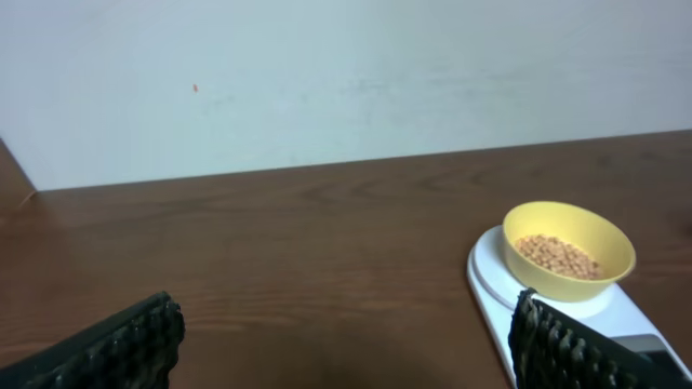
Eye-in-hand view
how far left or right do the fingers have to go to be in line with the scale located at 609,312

Right by 26.1 cm

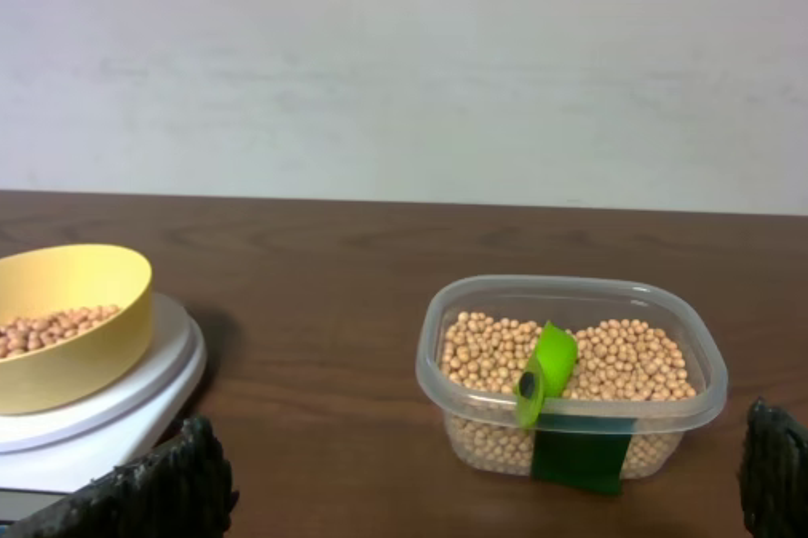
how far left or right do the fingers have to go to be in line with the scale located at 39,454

Left by 22.8 cm

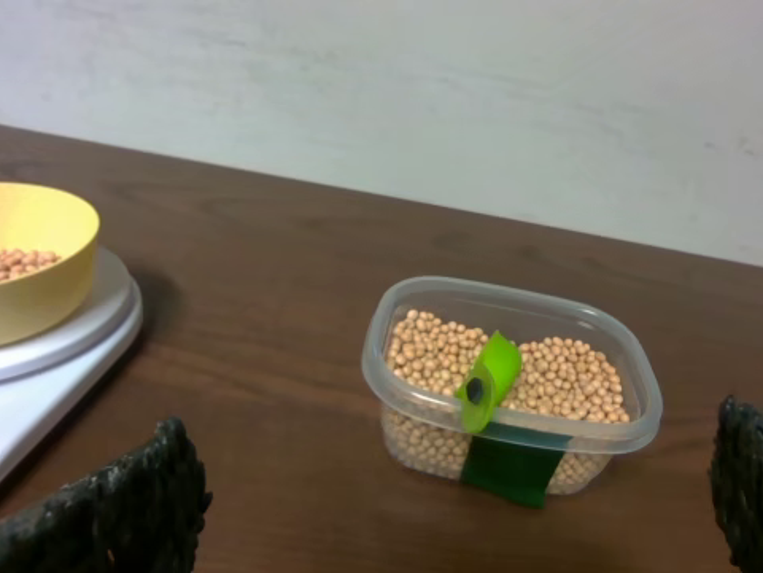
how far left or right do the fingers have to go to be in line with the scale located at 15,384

Left by 22.2 cm

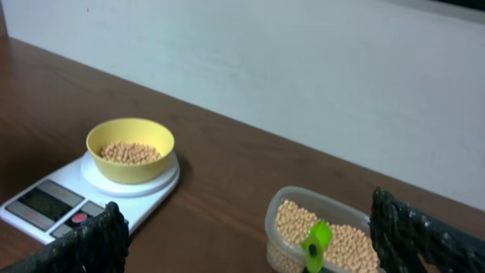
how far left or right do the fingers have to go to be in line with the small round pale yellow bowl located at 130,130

Left by 18.0 cm

